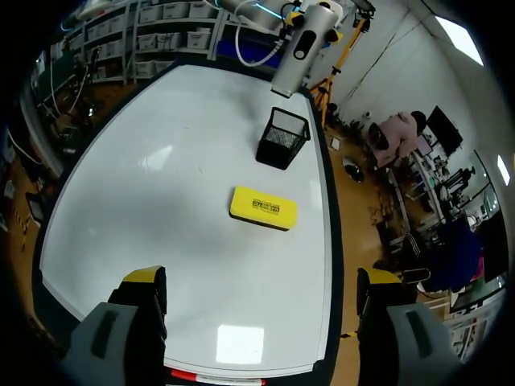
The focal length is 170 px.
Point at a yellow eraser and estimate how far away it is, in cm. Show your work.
Position in the image: (254, 207)
Opposite edges: (232, 200), (296, 218)
Size in the image = sqrt((296 - 232)^2 + (218 - 200)^2) = 66 px
True size ≈ 10.9 cm
Depth = focal length * true size / size in the image = 170 * 10.9 / 66 = 28.1 cm
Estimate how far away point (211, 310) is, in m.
0.194
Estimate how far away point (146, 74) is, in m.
1.423
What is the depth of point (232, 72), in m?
0.567
